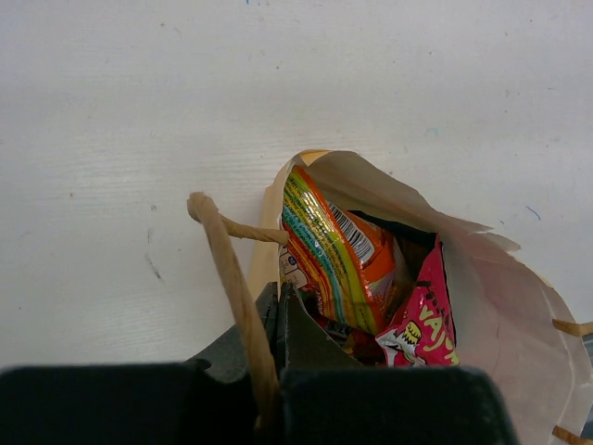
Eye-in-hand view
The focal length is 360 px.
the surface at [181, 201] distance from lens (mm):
300
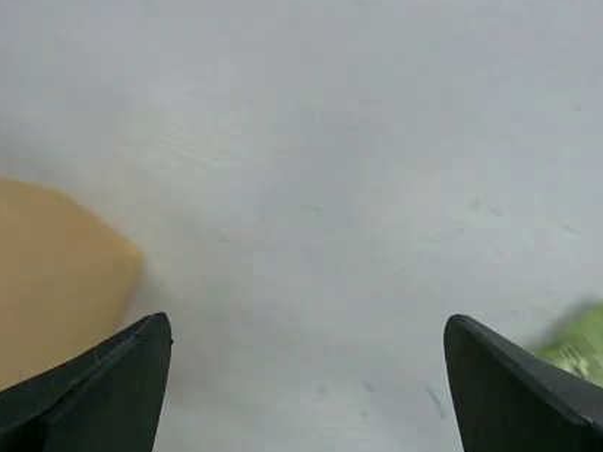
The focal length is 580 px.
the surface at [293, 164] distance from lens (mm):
414
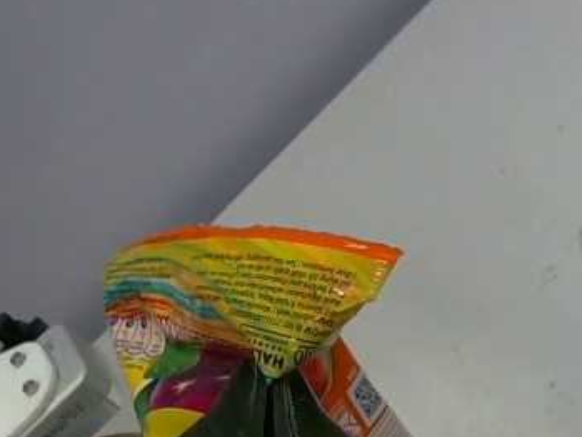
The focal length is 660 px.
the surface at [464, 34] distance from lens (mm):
697
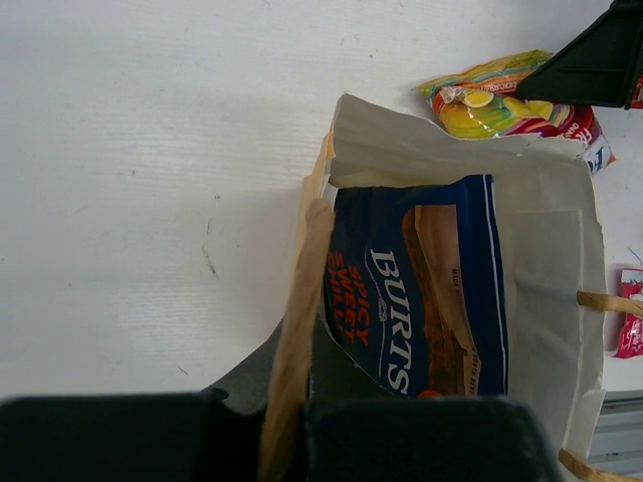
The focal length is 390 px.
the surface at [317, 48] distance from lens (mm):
305
